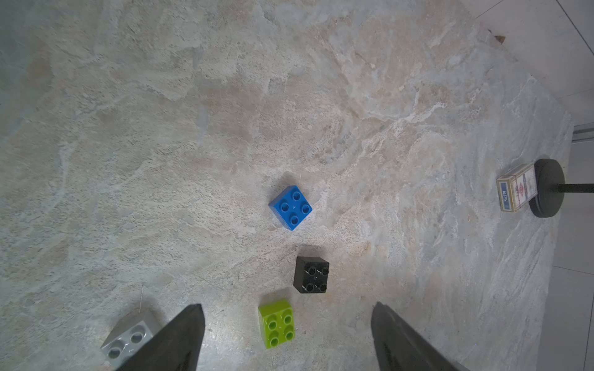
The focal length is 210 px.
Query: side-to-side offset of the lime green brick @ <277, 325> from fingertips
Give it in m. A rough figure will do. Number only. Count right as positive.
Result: -0.01
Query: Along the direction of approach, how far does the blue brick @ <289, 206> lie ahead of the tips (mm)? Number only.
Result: 113
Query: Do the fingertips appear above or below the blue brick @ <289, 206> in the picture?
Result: below
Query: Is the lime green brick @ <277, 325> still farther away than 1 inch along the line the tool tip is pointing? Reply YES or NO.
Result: YES
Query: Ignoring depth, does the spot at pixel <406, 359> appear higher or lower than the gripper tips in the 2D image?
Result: lower
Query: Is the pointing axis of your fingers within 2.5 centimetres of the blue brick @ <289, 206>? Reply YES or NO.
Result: YES
